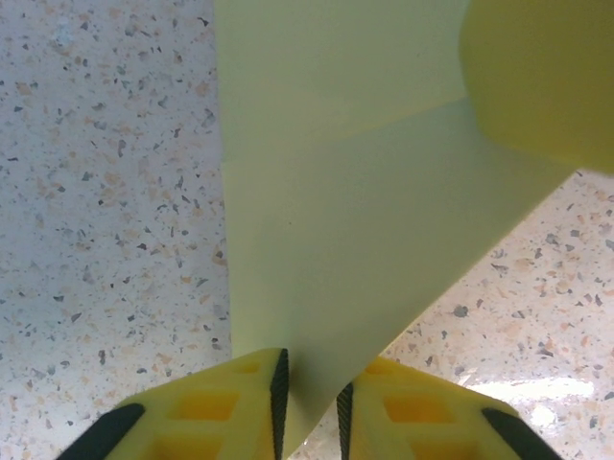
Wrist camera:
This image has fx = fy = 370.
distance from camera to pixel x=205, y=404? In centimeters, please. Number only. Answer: 6.9
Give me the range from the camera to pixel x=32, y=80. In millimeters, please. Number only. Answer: 110
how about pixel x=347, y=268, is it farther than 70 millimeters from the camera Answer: yes
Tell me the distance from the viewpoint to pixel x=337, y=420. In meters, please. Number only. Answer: 0.105
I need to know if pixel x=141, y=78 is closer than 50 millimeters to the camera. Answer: no
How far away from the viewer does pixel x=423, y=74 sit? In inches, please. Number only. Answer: 3.5
